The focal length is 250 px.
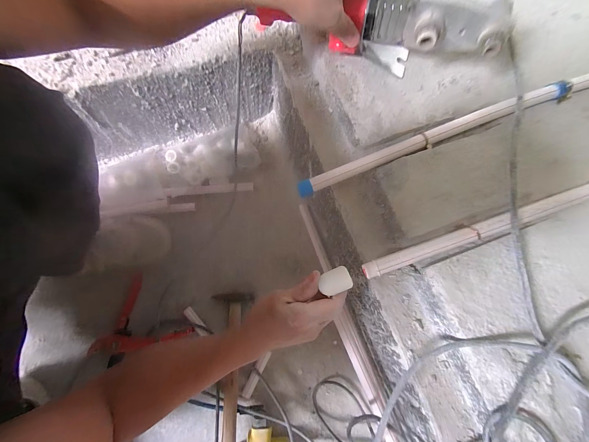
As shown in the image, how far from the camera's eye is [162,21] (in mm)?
283

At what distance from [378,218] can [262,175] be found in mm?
327

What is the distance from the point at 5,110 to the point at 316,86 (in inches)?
15.79

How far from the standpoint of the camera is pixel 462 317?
0.304 meters

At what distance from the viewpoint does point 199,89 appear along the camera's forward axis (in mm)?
503

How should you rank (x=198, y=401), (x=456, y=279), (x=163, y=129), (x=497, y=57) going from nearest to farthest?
(x=456, y=279)
(x=497, y=57)
(x=198, y=401)
(x=163, y=129)

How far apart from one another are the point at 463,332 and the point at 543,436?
0.118m

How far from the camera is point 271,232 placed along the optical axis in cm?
59.6

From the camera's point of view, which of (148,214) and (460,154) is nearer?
(460,154)

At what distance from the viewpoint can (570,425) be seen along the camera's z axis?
273mm

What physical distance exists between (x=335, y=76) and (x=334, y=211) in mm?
223

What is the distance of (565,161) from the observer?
0.371 metres

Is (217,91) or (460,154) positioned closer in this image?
(460,154)

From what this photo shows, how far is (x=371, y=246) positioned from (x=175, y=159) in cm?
49.2

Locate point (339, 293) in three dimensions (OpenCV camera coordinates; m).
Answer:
(0.058, 0.093, 0.323)

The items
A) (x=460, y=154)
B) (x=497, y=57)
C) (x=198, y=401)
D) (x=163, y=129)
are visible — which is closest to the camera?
(x=460, y=154)

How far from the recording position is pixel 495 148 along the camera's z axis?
14.46 inches

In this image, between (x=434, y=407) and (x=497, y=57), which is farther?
(x=497, y=57)

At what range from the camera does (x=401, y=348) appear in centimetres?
34.2

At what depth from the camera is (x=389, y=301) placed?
0.359 metres

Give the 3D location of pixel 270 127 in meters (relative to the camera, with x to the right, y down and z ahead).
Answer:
(-0.061, -0.240, 0.644)

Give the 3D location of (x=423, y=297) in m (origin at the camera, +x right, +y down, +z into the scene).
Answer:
(0.178, 0.105, 0.345)

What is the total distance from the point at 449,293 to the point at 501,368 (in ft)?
0.310
